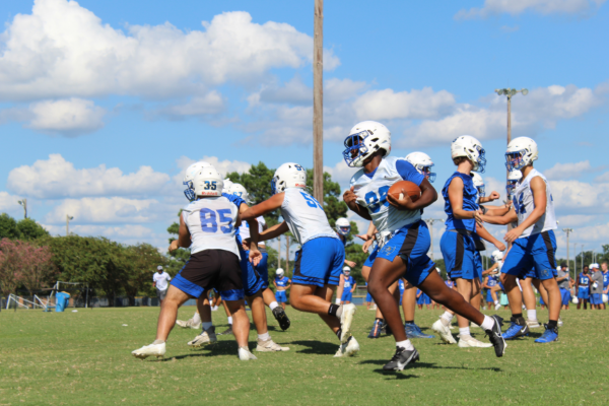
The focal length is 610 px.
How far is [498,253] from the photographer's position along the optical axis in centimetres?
2348

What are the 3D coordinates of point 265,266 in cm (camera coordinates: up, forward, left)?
(-96, 923, 59)

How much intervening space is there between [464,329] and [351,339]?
1649 mm

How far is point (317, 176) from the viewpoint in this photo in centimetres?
1580

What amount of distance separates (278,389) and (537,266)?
4637 mm

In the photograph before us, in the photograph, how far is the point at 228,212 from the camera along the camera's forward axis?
6.65 metres

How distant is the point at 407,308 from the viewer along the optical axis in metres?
8.33

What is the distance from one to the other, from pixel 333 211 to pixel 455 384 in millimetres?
52808

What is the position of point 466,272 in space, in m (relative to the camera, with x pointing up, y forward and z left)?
(-0.85, 7.44, -1.97)

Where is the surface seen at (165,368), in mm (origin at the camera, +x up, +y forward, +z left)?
(-1551, 5703, 1295)

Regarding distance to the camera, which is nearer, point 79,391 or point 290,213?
point 79,391

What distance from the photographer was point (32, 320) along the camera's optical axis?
1509cm

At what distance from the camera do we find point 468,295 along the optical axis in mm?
7465

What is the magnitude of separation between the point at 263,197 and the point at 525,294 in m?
50.8

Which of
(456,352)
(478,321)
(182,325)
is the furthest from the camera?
(182,325)

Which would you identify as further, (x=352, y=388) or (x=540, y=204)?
(x=540, y=204)

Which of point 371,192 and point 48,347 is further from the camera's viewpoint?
point 48,347

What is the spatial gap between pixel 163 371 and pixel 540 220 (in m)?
5.06

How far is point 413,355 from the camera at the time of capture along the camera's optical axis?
5.06m

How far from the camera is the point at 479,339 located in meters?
8.05

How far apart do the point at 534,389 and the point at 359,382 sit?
1.29 meters

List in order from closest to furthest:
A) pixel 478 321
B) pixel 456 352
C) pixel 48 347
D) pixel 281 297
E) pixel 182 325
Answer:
pixel 478 321 < pixel 456 352 < pixel 48 347 < pixel 182 325 < pixel 281 297

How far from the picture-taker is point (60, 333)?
10383mm
